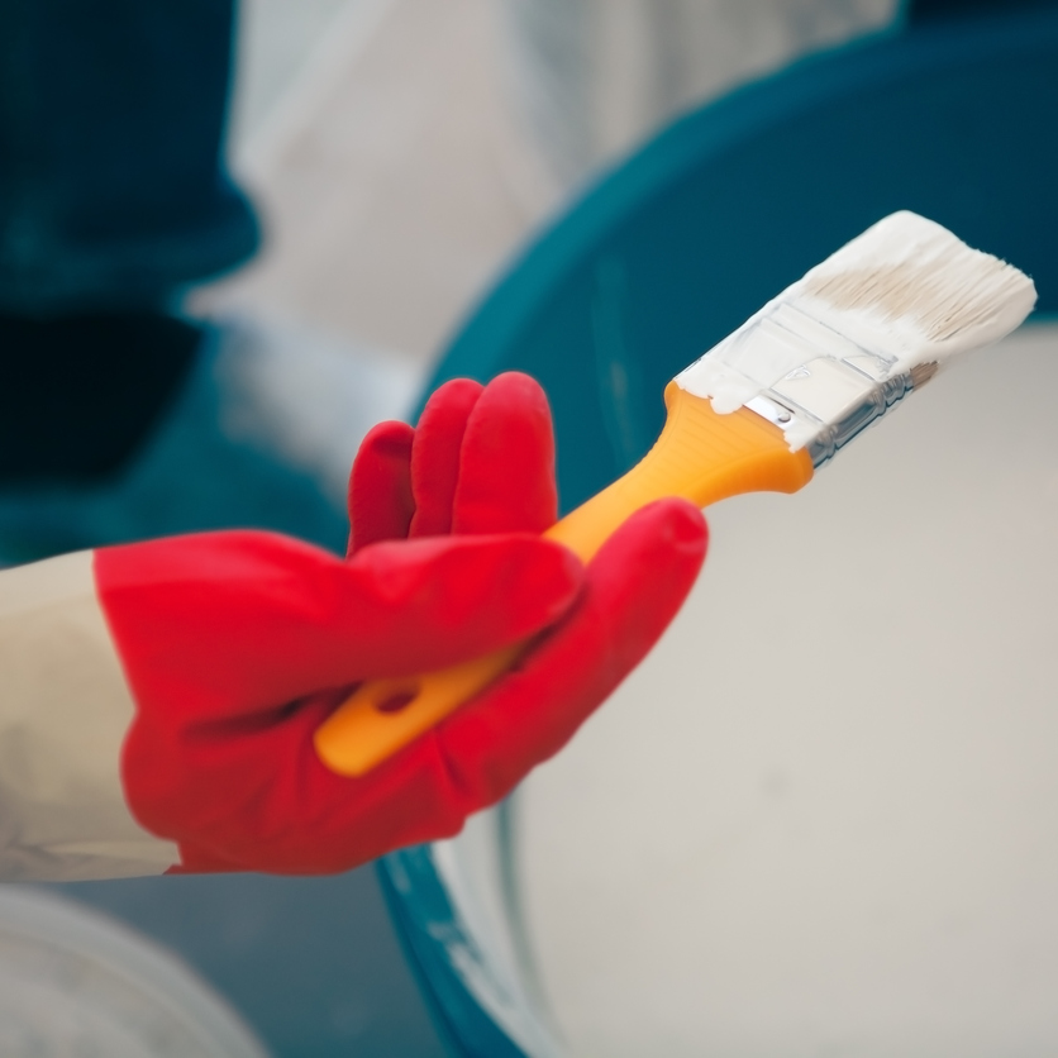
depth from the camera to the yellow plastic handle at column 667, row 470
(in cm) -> 45
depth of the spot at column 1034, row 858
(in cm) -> 60
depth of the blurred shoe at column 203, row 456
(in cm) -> 85
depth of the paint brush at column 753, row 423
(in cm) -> 45
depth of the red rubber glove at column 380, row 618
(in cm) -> 41
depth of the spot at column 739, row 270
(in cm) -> 69
